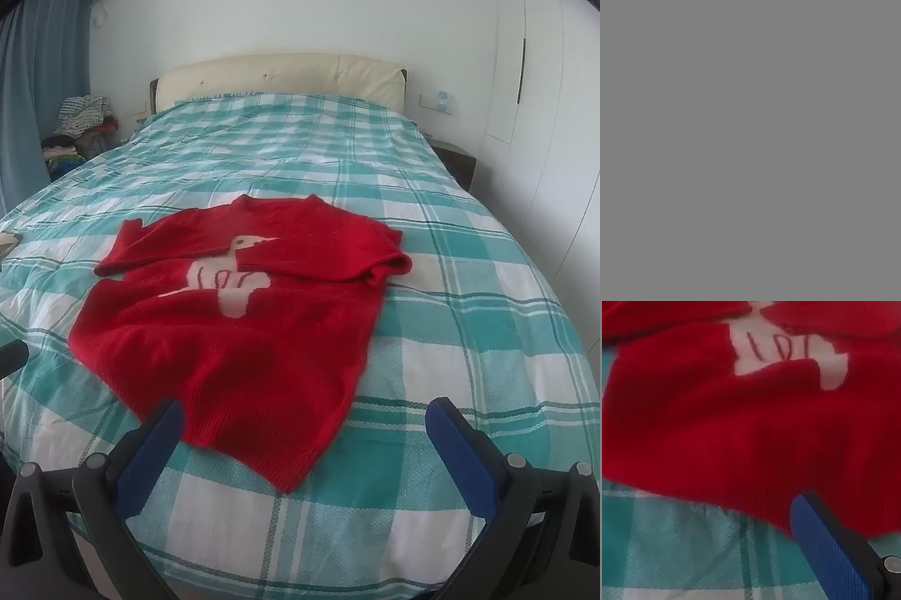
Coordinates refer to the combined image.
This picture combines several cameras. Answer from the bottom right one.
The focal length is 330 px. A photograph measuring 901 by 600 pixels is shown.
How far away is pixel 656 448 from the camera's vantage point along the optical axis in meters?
0.245

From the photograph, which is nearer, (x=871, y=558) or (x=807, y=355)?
(x=871, y=558)

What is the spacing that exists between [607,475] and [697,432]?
7.6 cm

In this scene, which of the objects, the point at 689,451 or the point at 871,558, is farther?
the point at 689,451

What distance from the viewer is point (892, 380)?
32.2cm

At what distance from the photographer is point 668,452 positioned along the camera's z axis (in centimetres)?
24.5

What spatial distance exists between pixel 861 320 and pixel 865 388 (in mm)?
134

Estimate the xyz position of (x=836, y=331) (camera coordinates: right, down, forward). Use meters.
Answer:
(0.107, -0.133, 0.371)

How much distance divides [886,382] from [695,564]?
247 mm

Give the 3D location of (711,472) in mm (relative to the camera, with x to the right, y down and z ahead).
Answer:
(-27, 15, 229)

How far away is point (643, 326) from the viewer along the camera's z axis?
1.033ft

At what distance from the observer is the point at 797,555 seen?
0.758 feet

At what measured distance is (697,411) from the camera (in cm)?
26.9

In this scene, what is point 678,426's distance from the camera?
10.24 inches

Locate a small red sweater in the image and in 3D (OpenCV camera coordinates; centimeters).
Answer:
[768, 411], at (1.3, -3.0, 26.7)

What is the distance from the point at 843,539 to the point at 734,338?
28.2cm

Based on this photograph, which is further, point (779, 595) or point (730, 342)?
point (730, 342)

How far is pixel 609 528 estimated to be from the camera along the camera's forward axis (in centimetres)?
20.7
